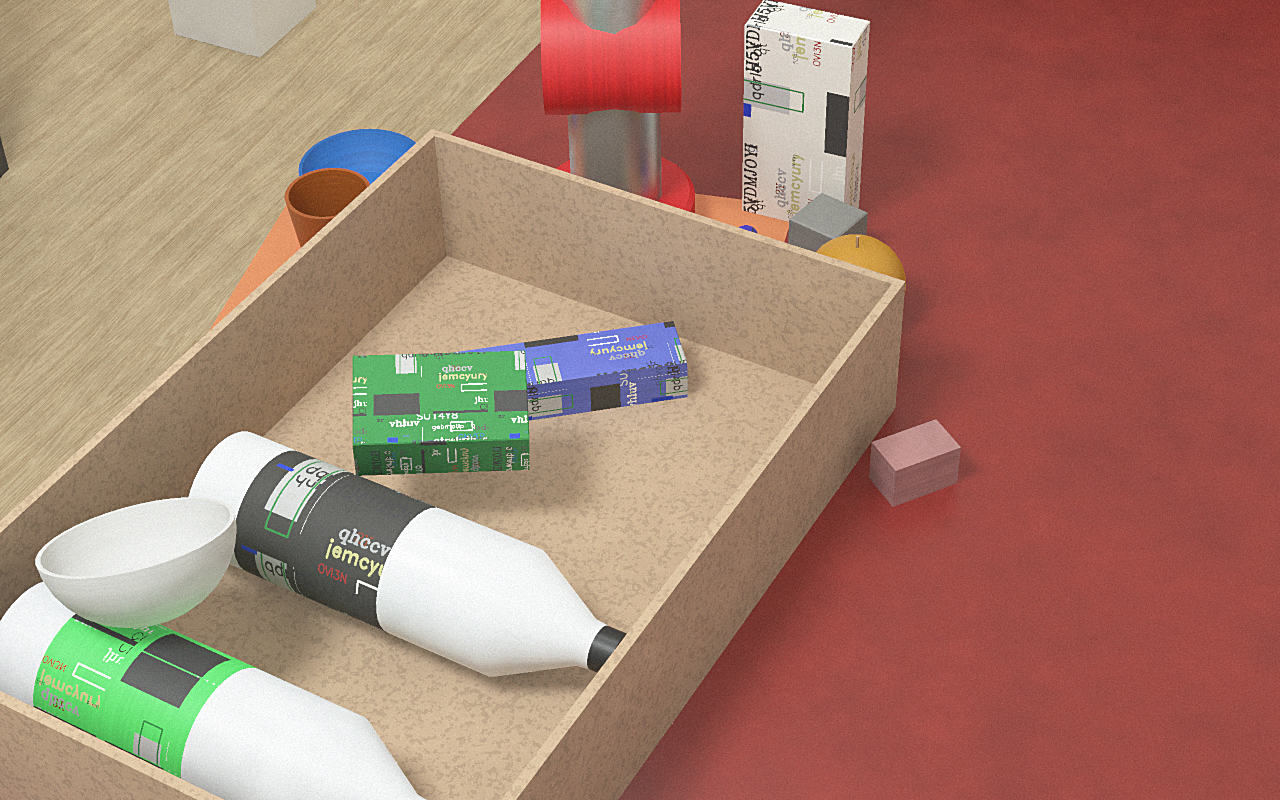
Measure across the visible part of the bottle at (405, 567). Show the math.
Real size ≈ 8.6 cm
Endpoints: (379, 628), (432, 505)
Size in pixels = sqrt((432 - 379)^2 + (628 - 505)^2) = 134 px
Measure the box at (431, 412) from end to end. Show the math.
Real size ≈ 11.6 cm
Endpoints: (352, 415), (527, 410)
Size in pixels = sqrt((527 - 352)^2 + (415 - 410)^2) = 175 px
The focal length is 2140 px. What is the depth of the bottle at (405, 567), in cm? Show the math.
Distance from the camera = focal length * real size / size in pixels = 2140 * 8.6 / 134 = 137.3 cm
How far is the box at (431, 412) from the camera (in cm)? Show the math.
Distance from the camera = focal length * real size / size in pixels = 2140 * 11.6 / 175 = 141.9 cm
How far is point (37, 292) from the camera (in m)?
2.878
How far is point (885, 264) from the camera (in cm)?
160.8
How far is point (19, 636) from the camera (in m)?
1.316
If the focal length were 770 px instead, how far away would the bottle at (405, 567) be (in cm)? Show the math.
Distance from the camera = focal length * real size / size in pixels = 770 * 8.6 / 134 = 49.4 cm
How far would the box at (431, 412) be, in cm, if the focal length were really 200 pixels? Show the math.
Distance from the camera = focal length * real size / size in pixels = 200 * 11.6 / 175 = 13.3 cm
